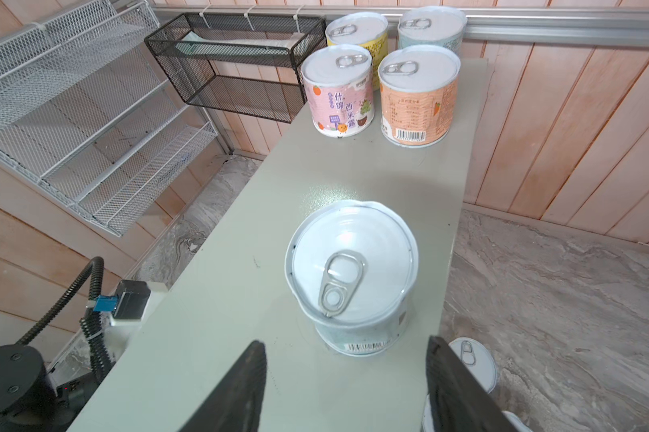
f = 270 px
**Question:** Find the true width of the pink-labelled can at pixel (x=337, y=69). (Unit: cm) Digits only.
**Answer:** 6.9

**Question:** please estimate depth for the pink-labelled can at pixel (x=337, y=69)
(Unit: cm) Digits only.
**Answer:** 27.6

